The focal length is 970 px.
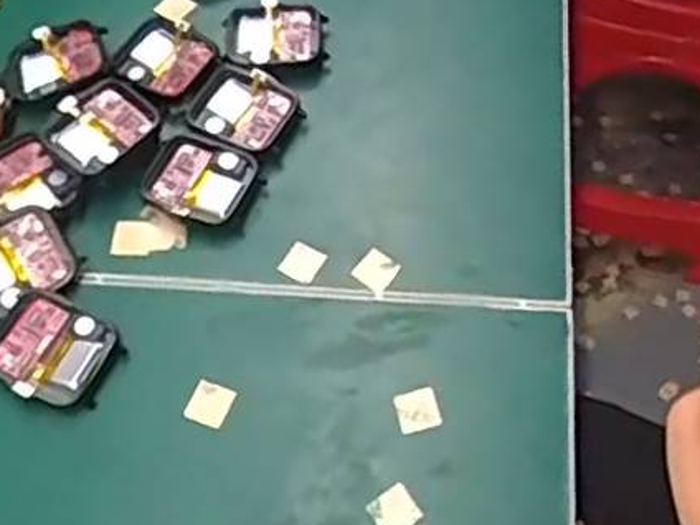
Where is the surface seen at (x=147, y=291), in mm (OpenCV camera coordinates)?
(-80, 11, 402)

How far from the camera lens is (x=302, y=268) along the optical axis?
403mm

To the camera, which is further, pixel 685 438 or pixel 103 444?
pixel 103 444

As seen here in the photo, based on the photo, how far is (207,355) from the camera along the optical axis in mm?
388

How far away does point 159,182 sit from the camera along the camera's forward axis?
41.7cm

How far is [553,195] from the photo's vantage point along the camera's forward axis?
0.412 metres

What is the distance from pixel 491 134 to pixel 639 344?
798mm

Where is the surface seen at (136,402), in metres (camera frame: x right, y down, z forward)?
(-0.080, 0.052, 0.382)

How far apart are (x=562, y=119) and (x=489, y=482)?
0.549ft

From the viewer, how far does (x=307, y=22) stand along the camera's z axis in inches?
17.82

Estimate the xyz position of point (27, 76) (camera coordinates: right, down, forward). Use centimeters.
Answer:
(-14.4, -8.4, 44.9)

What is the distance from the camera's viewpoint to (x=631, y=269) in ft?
3.976

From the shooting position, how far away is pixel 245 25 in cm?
45.3

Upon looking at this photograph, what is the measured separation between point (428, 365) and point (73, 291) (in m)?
0.145

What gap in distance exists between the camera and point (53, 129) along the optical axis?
0.422 meters

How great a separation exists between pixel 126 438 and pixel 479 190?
0.575 feet

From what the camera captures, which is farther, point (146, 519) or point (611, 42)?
point (611, 42)

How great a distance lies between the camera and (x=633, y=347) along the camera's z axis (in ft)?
3.806

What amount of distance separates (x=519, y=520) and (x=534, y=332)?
7.4 centimetres

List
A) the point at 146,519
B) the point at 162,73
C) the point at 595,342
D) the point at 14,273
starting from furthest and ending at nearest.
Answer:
the point at 595,342, the point at 162,73, the point at 14,273, the point at 146,519

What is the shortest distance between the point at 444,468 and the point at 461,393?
1.16 inches

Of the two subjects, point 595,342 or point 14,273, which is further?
point 595,342

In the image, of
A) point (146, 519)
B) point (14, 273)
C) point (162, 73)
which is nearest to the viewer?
point (146, 519)
